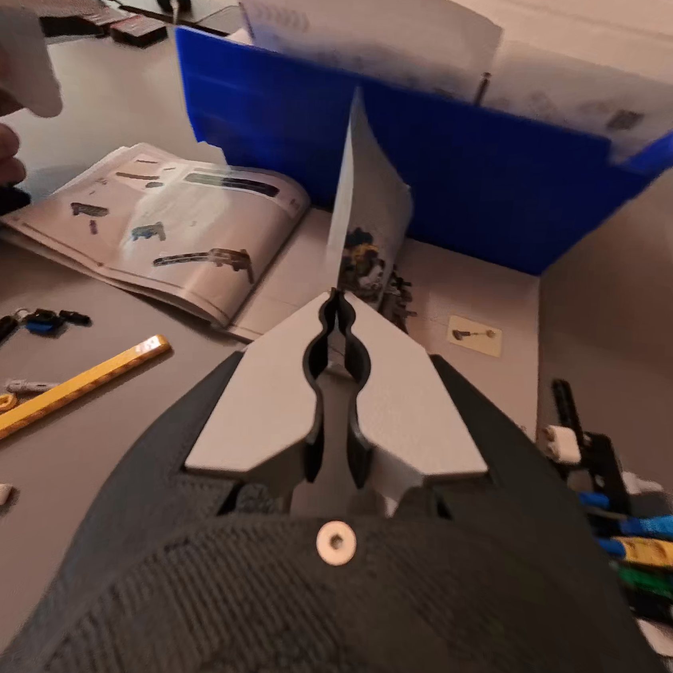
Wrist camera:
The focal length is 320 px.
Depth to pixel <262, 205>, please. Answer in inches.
8.8 in, roughly.
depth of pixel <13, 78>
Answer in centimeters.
I'd say 18.8 cm.
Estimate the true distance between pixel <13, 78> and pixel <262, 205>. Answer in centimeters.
Best guess: 16.0 cm.
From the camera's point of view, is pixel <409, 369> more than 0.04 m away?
yes
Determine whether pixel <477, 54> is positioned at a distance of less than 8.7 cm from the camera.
no
